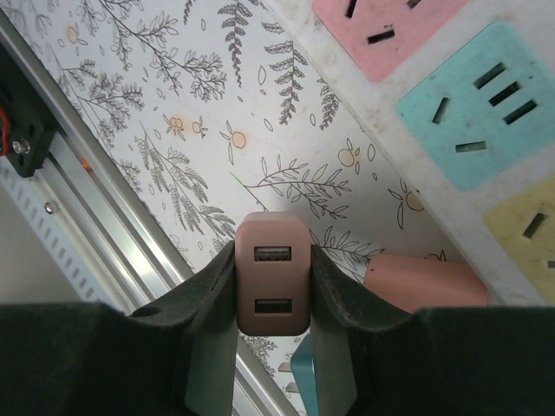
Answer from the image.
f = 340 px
For a robot that picked up the brownish-pink USB plug at (x=272, y=290), which way would it carry it to reach the aluminium rail at (x=95, y=199), left or right in the frame?
Left

Looking at this photo, which direction (right or left) should the gripper shift to avoid the white power strip at (x=434, y=87)?
Left

Which direction in the image, down or up, should the aluminium rail at (x=95, y=199) be moved toward the white power strip at (x=434, y=87)?
Up

To be placed on the white power strip at (x=434, y=87), does the brownish-pink USB plug at (x=272, y=290) have to go down or up in the frame?
Up

